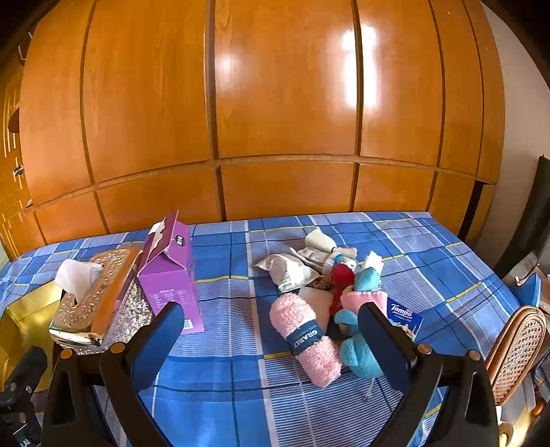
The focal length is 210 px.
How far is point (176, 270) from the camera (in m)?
0.210
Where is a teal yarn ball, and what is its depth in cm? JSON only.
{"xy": [359, 354], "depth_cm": 18.4}
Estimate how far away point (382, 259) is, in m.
0.405
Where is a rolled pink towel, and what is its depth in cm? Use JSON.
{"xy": [305, 338], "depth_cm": 21.6}
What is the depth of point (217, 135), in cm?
45.3
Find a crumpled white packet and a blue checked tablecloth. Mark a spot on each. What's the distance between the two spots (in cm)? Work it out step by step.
Crumpled white packet: at (285, 273), depth ≈ 32.8 cm
Blue checked tablecloth: at (220, 371), depth ≈ 21.9 cm
Gap in the image plane ≈ 13.8 cm
Depth gap = 32.8 - 21.9 = 10.9 cm
Total distance = √(gap in the image plane² + depth gap²) = √(13.8² + 10.9²) = 17.6 cm
